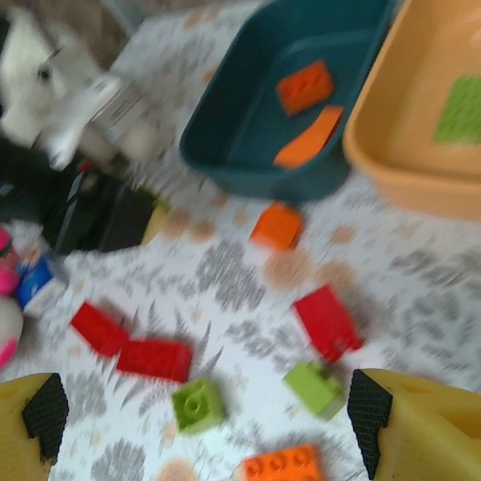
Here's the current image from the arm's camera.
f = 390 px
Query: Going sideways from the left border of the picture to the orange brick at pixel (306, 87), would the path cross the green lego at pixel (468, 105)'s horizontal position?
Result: no
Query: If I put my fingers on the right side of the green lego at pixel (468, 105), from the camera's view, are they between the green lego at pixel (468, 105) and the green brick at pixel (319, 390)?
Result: no
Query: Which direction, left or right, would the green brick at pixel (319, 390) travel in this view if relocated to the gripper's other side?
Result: left
